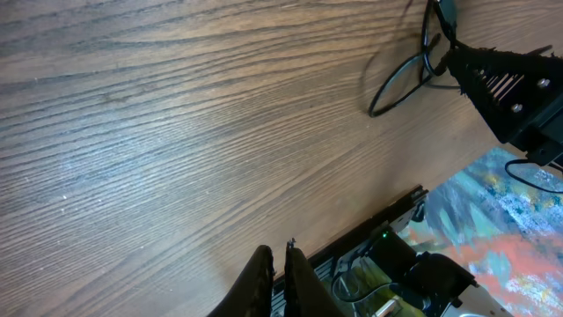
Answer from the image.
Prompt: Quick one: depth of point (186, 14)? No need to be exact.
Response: 0.16 metres

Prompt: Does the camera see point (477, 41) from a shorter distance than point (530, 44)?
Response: Yes

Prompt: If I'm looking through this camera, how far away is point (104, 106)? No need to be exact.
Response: 0.16 metres

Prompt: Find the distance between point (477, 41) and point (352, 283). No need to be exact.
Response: 0.41 metres

